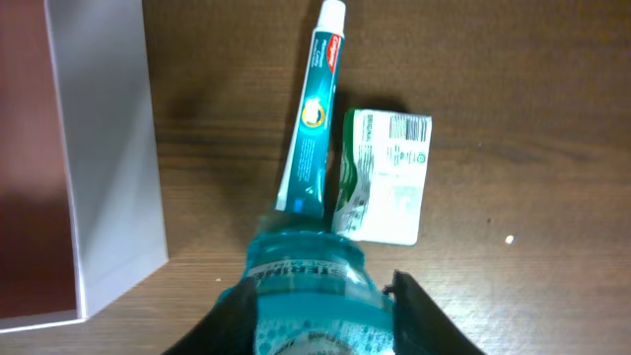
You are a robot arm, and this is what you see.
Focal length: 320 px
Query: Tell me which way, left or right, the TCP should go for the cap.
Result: Right
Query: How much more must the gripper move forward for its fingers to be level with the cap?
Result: 16.1 centimeters
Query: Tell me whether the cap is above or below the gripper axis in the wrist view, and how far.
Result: 7.4 centimeters up
